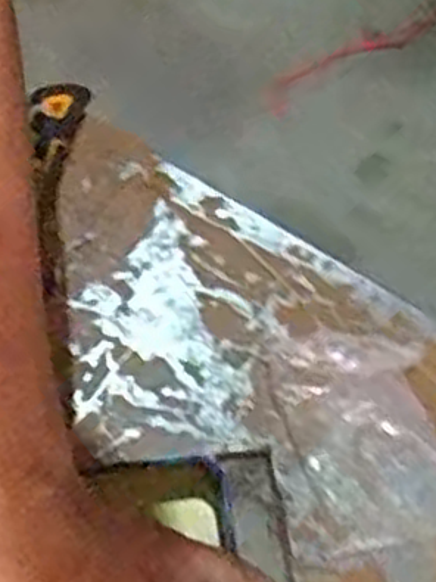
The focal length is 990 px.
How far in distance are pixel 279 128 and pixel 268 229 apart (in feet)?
3.272

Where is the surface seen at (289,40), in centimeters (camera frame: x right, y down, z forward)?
(12.1, -41.9, 164.9)

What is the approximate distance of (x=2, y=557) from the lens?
0.395 metres

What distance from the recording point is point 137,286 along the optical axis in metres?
0.671

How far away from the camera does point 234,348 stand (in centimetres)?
66.5

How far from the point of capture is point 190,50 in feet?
5.507

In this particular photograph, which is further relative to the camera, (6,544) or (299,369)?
(299,369)

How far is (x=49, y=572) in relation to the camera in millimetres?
396

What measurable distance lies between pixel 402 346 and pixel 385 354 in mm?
14

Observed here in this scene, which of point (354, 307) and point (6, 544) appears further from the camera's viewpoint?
point (354, 307)

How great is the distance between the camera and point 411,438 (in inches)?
25.52

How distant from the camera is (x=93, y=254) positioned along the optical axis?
2.213 feet

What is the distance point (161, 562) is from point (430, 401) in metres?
0.294

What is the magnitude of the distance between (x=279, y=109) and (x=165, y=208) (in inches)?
40.00

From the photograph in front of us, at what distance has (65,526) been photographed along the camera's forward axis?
0.404m

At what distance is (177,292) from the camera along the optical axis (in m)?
0.673

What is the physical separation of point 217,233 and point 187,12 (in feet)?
3.527

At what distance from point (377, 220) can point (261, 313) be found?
3.218ft

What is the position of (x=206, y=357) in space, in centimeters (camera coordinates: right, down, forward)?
(-0.8, 4.2, 66.4)

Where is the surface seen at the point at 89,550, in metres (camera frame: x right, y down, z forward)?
(-0.052, 0.101, 0.406)

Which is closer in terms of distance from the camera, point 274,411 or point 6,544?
point 6,544
